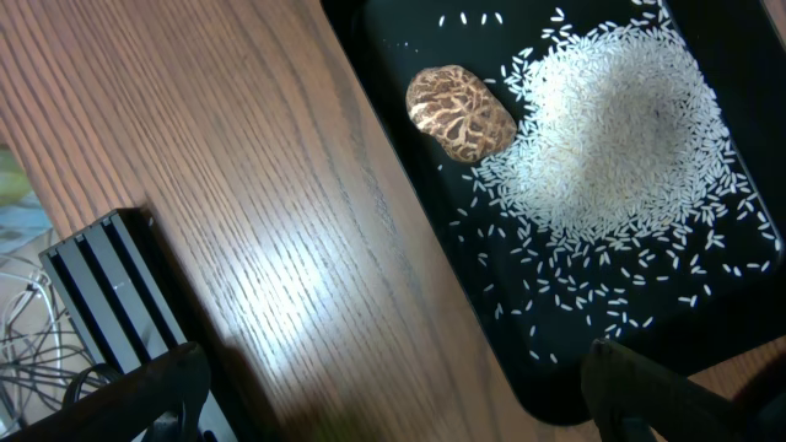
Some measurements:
how far in front of the tool tip is the shallow black rectangular tray near (394, 41), along the approach
Tell me briefly. 190mm ahead.
From the wrist camera's point of view, how high or low is the shallow black rectangular tray near (394, 41) relative to the gripper's aim? Tell me briefly. Around 64mm up, I think.
